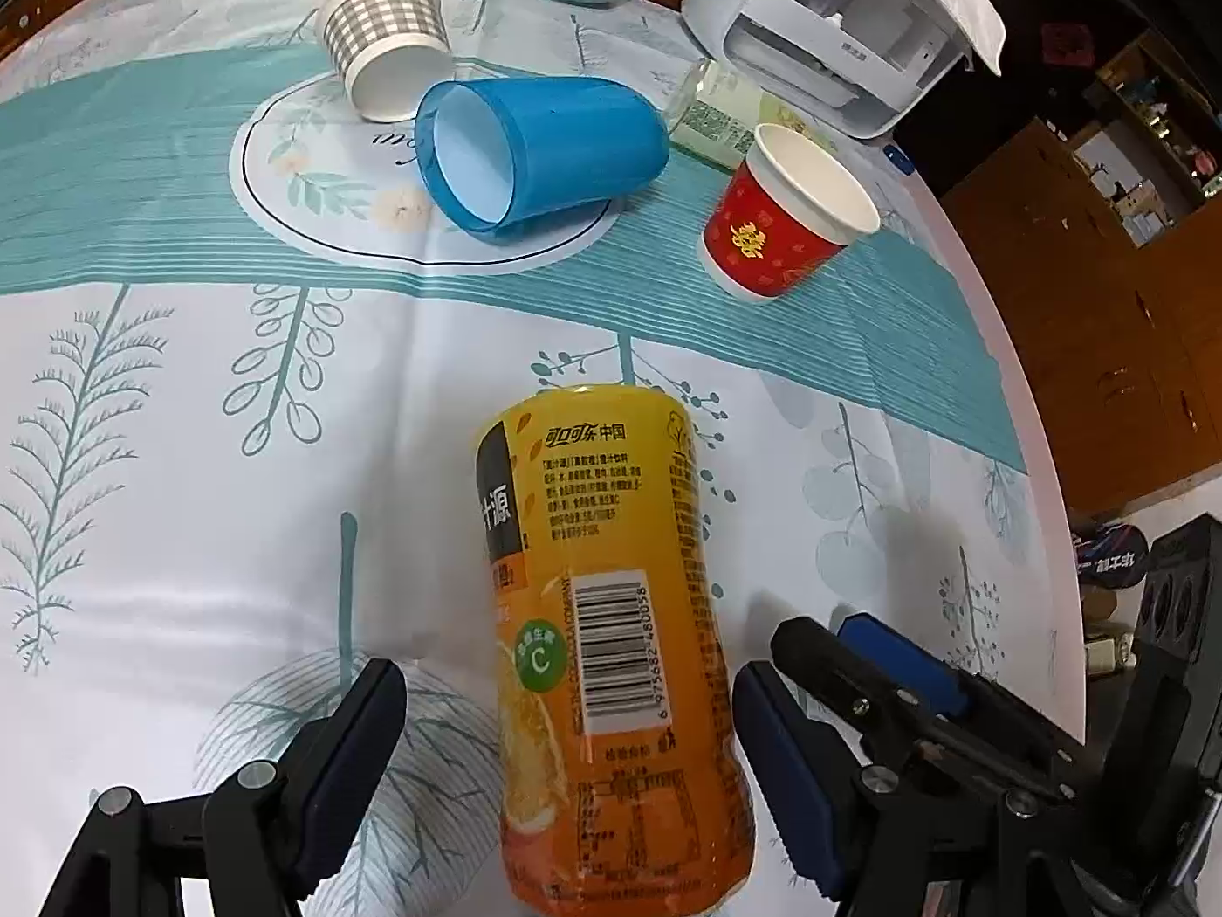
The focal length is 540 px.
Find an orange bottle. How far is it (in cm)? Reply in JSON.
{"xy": [626, 799], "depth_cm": 9.7}
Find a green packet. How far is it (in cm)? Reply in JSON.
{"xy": [713, 113], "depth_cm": 23.2}
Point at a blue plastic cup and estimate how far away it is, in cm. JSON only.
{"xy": [504, 153], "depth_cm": 16.0}
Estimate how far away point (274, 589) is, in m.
0.139
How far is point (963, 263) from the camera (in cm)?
42.9
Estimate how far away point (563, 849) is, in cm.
9.5
